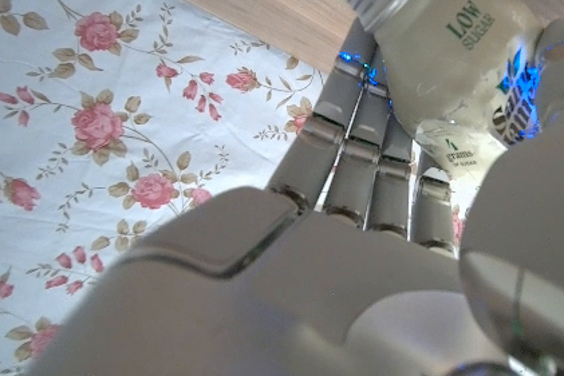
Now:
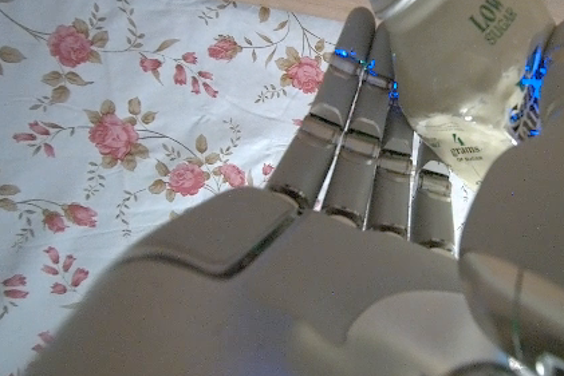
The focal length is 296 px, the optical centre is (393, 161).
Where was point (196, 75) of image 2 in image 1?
[206, 95]
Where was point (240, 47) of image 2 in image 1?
[258, 84]
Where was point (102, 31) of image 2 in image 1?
[134, 29]
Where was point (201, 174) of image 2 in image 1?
[170, 191]
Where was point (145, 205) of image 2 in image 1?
[96, 205]
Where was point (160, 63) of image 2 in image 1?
[176, 73]
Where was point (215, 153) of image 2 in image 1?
[193, 174]
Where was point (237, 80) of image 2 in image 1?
[244, 112]
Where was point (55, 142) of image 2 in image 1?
[34, 113]
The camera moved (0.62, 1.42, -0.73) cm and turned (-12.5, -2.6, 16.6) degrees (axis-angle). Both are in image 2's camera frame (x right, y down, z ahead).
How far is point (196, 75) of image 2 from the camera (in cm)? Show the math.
Same point in image 1: (206, 95)
Lens distortion: small, but non-square pixels can throw off triangulation
Depth by eye ≈ 44.6 cm
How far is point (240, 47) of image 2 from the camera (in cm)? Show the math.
Same point in image 1: (258, 84)
Lens distortion: small, but non-square pixels can throw off triangulation
Depth by eye ≈ 45.7 cm
